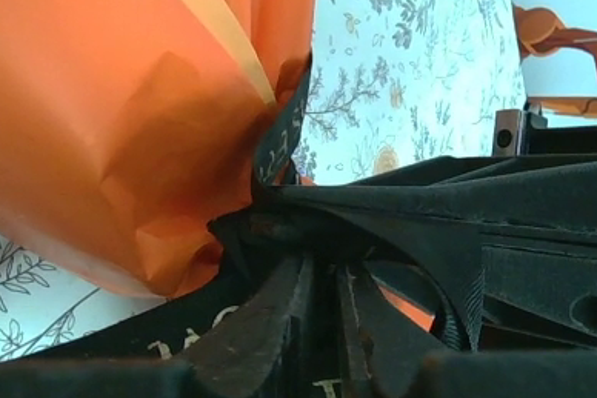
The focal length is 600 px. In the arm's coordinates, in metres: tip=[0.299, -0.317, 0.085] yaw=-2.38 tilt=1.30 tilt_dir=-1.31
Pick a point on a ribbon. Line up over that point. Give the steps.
Ribbon: at (448, 231)
Spot straight below the gripper: (323, 259)
Gap right in the picture: about -0.001 m
Gap up in the picture: about 0.006 m
Picture right, in the arm's axes = (cos(yaw), sin(yaw)) = (cos(-2.38), sin(-2.38)) = (-0.724, -0.690)
Picture up, in the arm's axes = (-sin(yaw), cos(yaw)) = (0.690, -0.724)
Move = gap right * picture right + gap up * picture up = -0.001 * (-0.724, -0.690) + 0.006 * (0.690, -0.724) = (0.005, -0.004) m
Goal = tip + move = (0.299, -0.317) + (0.005, -0.004) = (0.304, -0.321) m
Length of the move = sqrt(0.005^2 + (-0.004)^2) = 0.006 m
Already lined up (within 0.02 m)? 0.006 < 0.02, so yes
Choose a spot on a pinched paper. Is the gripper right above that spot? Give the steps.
Pinched paper: at (65, 45)
Spot straight below the gripper: (323, 259)
Gap right in the picture: about -0.069 m
Gap up in the picture: about 0.035 m
Picture right, in the arm's axes = (cos(yaw), sin(yaw)) = (cos(-2.38), sin(-2.38)) = (-0.724, -0.690)
Picture up, in the arm's axes = (-sin(yaw), cos(yaw)) = (0.690, -0.724)
Move = gap right * picture right + gap up * picture up = -0.069 * (-0.724, -0.690) + 0.035 * (0.690, -0.724) = (0.074, 0.022) m
Goal = tip + move = (0.299, -0.317) + (0.074, 0.022) = (0.373, -0.295) m
Length of the move = sqrt(0.074^2 + 0.022^2) = 0.077 m
Lined up (within 0.02 m)? 0.077 >= 0.02, so no
